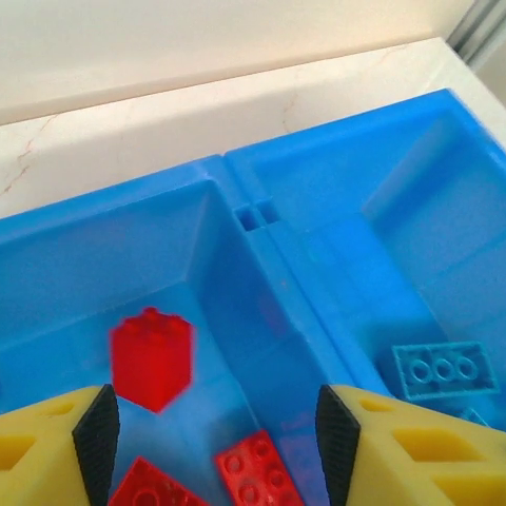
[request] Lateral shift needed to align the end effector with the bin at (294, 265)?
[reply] Right 3.3 cm
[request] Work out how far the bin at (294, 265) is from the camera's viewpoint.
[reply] Roughly 17.4 cm
